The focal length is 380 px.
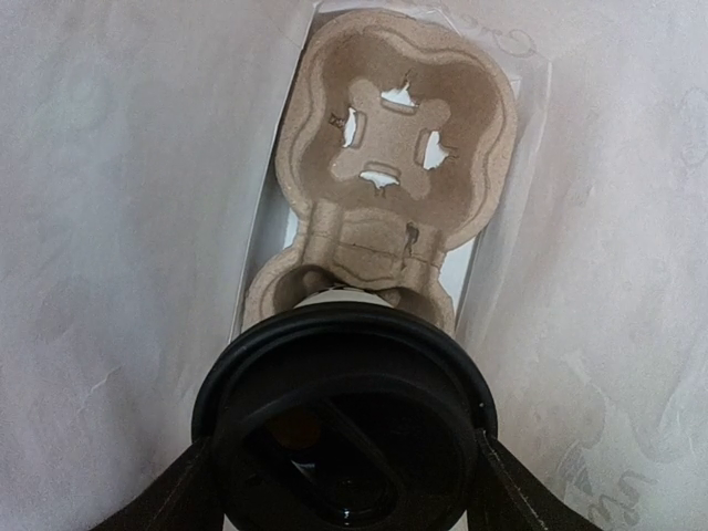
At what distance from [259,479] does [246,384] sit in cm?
2.6

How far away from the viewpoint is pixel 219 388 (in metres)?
0.091

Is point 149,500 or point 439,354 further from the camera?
point 439,354

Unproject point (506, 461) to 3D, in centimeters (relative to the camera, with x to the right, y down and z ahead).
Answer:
(3.7, 4.5, 7.3)

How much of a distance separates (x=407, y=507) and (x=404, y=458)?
0.016 m

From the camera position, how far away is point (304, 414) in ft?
0.280

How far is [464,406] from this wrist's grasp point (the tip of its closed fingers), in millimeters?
35

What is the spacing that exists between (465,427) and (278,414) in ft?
0.141

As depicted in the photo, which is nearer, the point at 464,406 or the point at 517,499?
the point at 517,499

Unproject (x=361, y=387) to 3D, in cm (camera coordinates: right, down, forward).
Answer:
(0.4, 2.6, 7.9)

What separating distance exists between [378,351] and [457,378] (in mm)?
24

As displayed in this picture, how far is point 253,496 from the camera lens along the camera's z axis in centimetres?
8.4

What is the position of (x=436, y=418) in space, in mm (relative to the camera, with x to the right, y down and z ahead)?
(21, 35, 81)

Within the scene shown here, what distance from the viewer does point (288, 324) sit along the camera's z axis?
9.1 cm

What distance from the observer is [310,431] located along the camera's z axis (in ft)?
0.289

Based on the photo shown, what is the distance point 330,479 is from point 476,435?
0.131 ft

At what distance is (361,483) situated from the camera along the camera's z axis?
0.090m

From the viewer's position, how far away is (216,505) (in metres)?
0.080

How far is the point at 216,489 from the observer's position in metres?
0.081

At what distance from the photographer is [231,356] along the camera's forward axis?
91 mm

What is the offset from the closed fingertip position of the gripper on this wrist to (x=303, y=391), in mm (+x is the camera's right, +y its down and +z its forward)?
(-9, -25, -16)

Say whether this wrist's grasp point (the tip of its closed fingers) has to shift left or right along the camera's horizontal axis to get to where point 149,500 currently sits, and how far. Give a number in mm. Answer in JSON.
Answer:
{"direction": "left", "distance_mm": 39}
